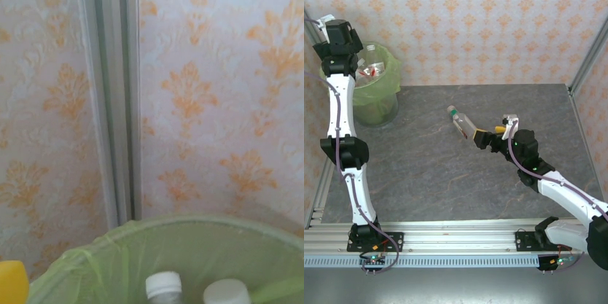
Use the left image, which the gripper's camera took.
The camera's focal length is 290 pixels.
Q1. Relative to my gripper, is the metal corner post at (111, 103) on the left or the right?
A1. left

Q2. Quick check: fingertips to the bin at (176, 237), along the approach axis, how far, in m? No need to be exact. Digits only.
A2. 0.13

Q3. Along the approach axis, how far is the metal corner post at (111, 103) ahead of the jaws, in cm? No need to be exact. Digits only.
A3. 21

